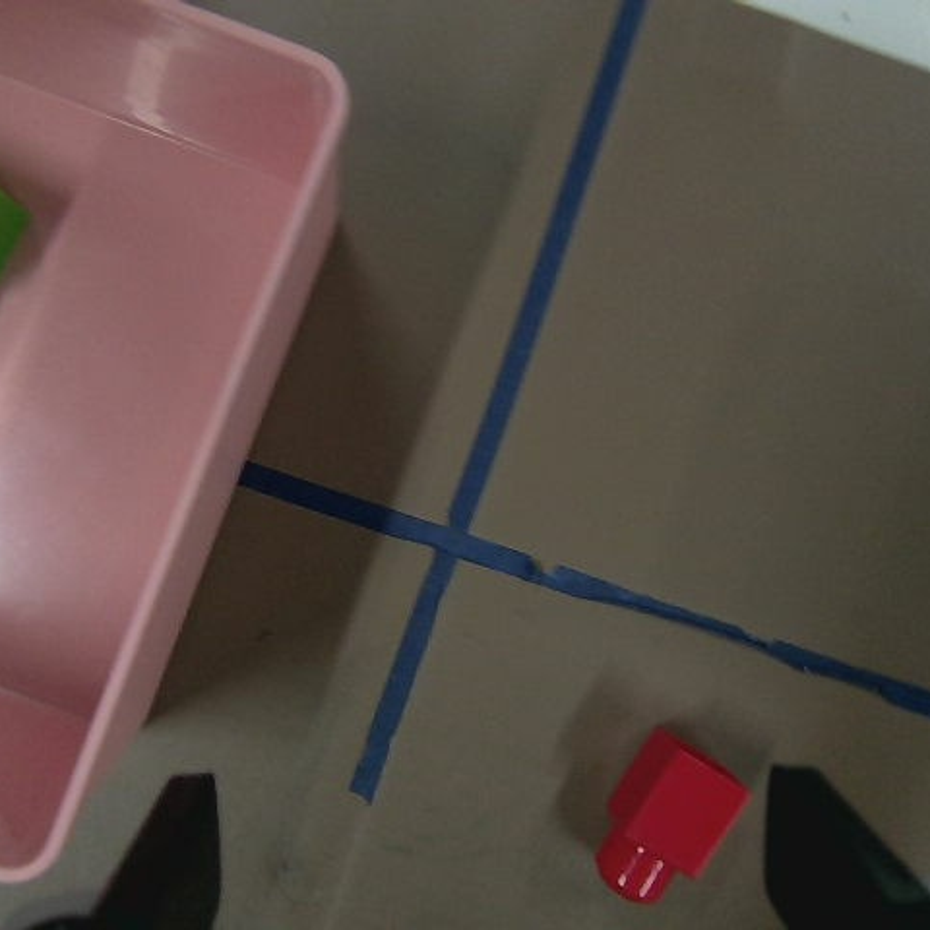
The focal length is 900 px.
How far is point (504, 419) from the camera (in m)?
0.348
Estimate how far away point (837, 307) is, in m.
0.349
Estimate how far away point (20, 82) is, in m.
0.346
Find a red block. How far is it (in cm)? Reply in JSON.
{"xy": [673, 814], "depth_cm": 31.8}
